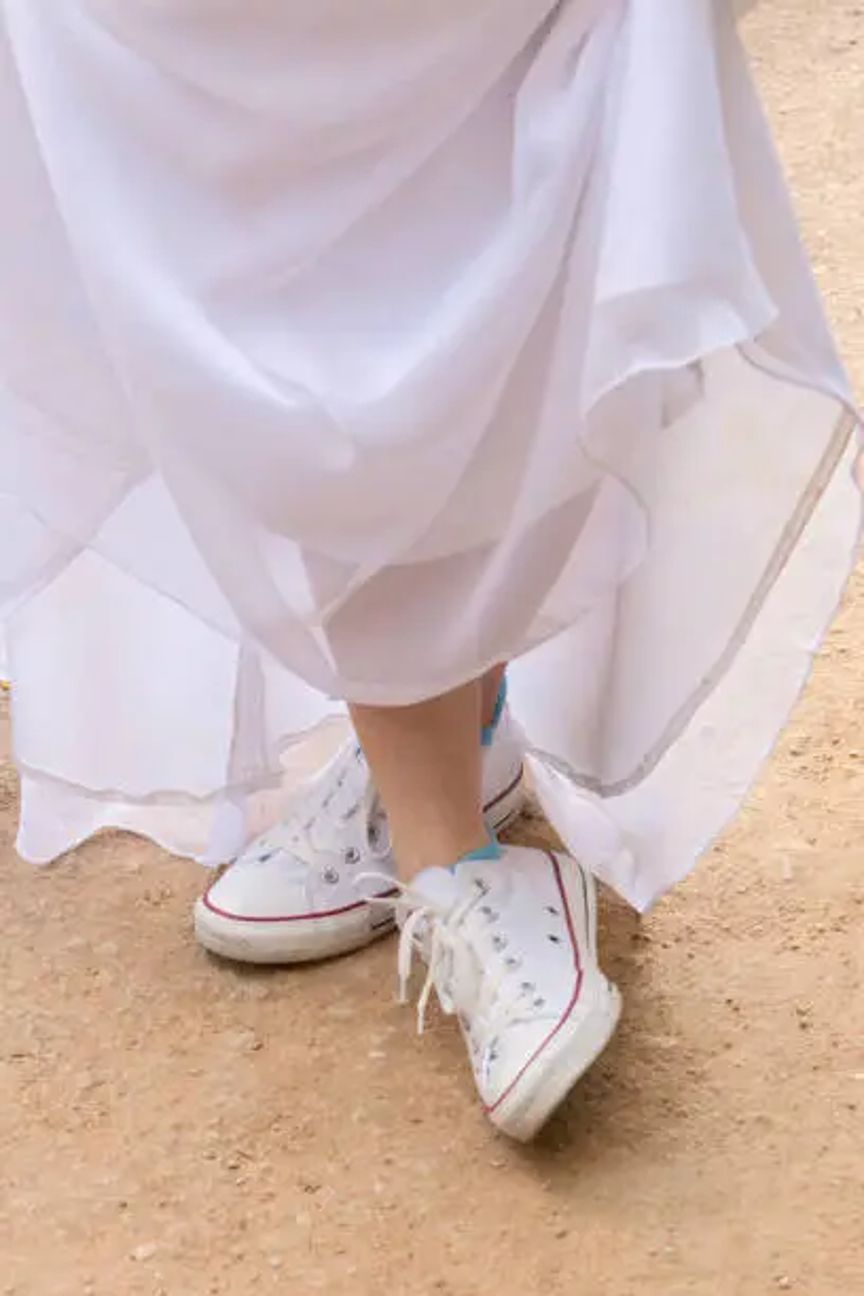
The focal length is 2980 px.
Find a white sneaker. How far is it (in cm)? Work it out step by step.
Pixel: (331, 862)
Edge pixels: (208, 947), (522, 740)
Apparent size = √((522 - 208)² + (947 - 740)²) = 376 px
True size ≈ 25.0 cm
Distance from the camera = focal length × true size / apparent size = 2980 × 25.0 / 376 = 198.1 cm
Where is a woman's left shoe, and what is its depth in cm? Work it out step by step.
Pixel: (513, 975)
Edge pixels: (483, 862), (551, 1112)
Apparent size = √((551 - 483)² + (1112 - 862)²) = 259 px
True size ≈ 16.1 cm
Distance from the camera = focal length × true size / apparent size = 2980 × 16.1 / 259 = 185.2 cm
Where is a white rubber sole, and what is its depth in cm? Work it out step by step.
Pixel: (320, 928)
Edge pixels: (223, 958), (524, 805)
Apparent size = √((524 - 223)² + (958 - 805)²) = 338 px
True size ≈ 22.1 cm
Distance from the camera = focal length × true size / apparent size = 2980 × 22.1 / 338 = 194.8 cm
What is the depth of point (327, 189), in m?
1.683
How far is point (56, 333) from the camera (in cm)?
176.9
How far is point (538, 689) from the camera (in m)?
1.963
